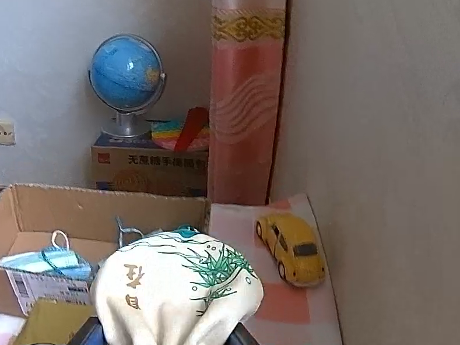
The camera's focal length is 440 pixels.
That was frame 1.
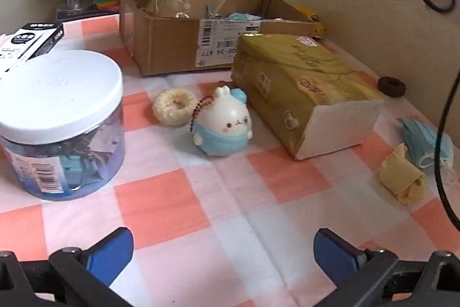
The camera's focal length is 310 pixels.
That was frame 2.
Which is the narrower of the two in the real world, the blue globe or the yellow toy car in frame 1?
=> the yellow toy car
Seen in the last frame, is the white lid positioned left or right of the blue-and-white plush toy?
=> left
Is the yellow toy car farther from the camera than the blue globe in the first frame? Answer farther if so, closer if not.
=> closer
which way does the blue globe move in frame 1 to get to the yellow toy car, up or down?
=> down
